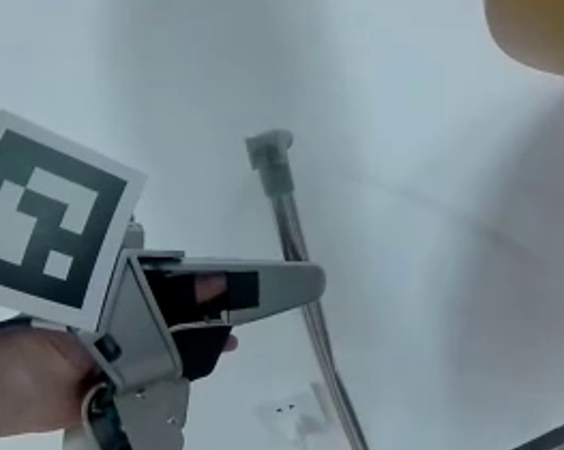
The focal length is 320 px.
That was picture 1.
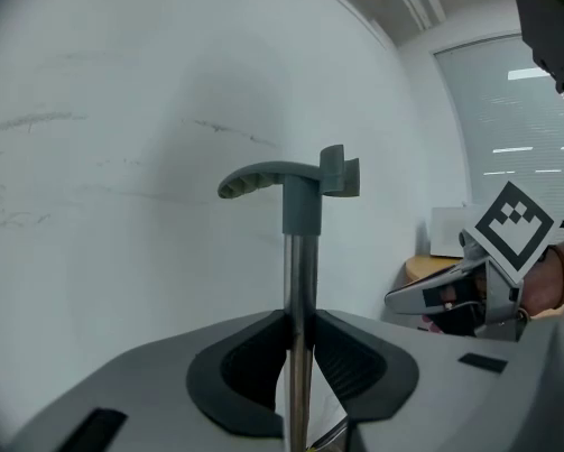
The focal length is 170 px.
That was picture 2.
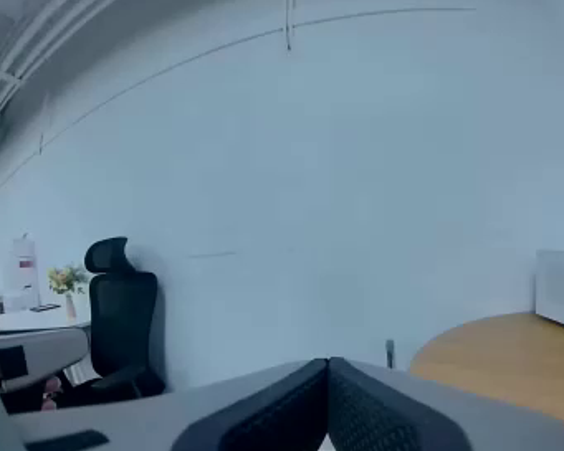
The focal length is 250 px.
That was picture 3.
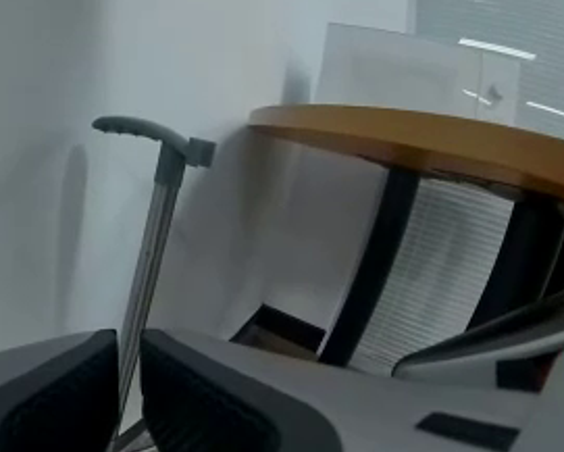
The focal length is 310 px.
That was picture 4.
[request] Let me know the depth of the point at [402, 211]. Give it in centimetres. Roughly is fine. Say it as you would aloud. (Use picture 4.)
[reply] Seventy-three centimetres
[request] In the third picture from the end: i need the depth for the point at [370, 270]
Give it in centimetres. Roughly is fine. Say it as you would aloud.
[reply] Forty-four centimetres
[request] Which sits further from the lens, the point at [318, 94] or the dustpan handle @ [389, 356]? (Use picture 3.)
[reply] The point at [318, 94]
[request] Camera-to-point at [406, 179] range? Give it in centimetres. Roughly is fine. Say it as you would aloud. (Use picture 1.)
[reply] Thirty-three centimetres
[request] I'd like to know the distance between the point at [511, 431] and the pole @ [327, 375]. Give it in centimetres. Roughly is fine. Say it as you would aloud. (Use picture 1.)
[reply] Thirty-seven centimetres
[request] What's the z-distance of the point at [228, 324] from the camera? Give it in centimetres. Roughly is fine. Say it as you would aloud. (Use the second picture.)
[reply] Eight centimetres
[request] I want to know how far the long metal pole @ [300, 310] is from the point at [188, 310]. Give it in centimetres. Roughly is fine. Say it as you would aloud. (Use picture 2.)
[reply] Eighteen centimetres
